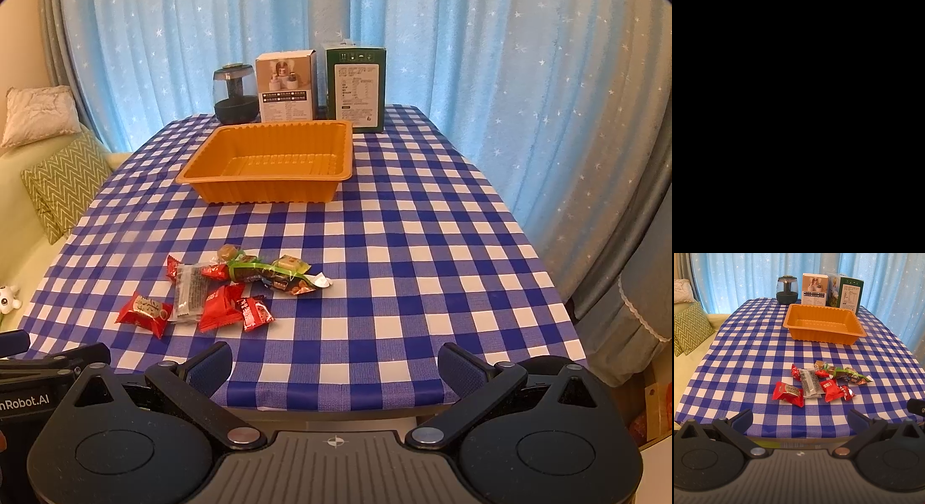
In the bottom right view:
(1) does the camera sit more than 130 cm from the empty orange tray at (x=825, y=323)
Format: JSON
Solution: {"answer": false}
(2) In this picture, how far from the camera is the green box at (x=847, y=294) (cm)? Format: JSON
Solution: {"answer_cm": 59.1}
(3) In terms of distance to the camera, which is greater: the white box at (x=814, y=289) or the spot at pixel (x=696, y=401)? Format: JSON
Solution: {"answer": "white box at (x=814, y=289)"}
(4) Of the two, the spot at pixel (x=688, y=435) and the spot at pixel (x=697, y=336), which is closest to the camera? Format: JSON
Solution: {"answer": "spot at pixel (x=688, y=435)"}
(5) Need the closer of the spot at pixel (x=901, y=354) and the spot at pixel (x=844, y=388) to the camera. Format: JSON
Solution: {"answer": "spot at pixel (x=844, y=388)"}
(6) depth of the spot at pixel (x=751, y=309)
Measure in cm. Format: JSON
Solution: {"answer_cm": 68.1}
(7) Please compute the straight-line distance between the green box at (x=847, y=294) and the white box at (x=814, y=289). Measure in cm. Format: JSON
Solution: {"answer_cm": 17.6}
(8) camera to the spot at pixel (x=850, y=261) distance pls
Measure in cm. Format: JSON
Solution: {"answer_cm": 69.5}
